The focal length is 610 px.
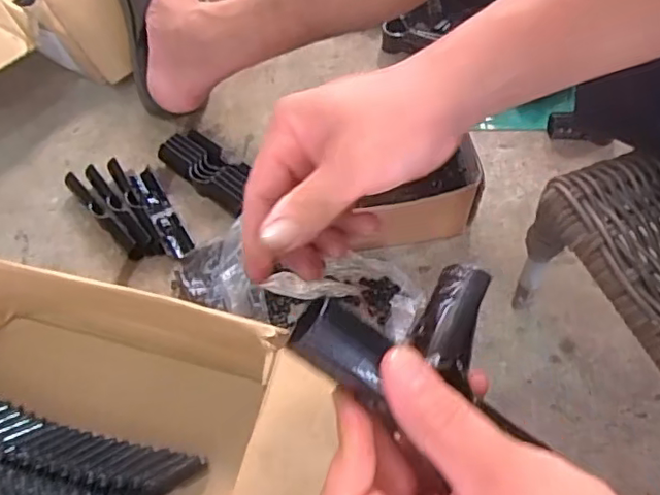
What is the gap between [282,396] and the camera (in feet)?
1.559

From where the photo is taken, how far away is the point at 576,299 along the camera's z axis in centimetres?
64.5

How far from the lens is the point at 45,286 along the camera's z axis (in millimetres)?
580

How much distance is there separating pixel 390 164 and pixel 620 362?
0.424m

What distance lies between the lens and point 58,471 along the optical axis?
1.842 feet

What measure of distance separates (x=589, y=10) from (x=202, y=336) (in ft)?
1.378

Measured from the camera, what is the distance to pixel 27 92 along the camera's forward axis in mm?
828

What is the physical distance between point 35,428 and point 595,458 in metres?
0.538

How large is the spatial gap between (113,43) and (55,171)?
0.183m

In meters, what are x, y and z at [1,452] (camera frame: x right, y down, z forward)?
(-0.304, 0.190, 0.576)

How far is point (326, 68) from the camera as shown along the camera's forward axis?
0.823m

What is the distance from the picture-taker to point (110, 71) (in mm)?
804

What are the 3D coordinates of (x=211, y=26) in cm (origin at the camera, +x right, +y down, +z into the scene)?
(-12.9, -24.3, 67.5)

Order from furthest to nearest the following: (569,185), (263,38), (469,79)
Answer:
(263,38)
(569,185)
(469,79)

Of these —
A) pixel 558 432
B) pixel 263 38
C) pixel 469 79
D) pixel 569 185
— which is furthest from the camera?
pixel 263 38

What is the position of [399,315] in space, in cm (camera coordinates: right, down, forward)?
(7.1, 6.9, 61.6)

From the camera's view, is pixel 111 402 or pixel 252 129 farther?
pixel 252 129

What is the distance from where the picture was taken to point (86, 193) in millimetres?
714

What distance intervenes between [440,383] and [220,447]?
0.396 metres

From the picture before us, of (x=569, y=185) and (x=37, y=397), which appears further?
(x=37, y=397)

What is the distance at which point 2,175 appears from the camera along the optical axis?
76.9 cm

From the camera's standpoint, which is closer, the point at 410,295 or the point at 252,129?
the point at 410,295

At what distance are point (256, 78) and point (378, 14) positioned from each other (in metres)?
0.254
